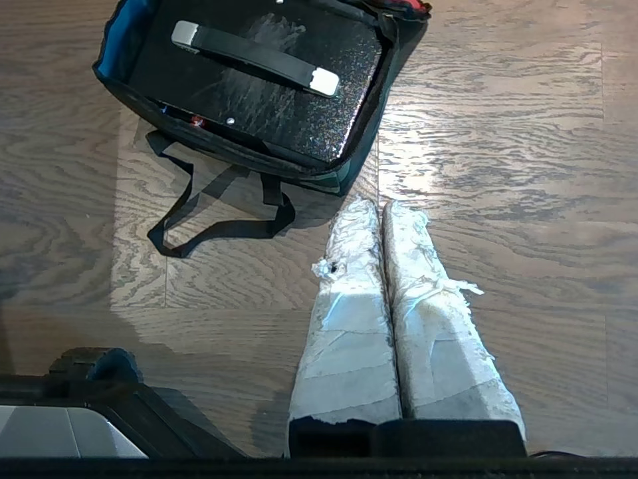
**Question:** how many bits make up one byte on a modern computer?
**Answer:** 8 bits

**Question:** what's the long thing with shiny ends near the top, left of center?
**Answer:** It's a black carry handle with silver end caps.

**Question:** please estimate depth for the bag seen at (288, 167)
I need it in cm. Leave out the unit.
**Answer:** 45

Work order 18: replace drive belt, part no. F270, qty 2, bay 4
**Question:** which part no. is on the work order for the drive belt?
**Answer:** F270

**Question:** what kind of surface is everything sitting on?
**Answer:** A wood-look floor

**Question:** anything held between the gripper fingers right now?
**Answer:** No, the gripper isn't holding anything.

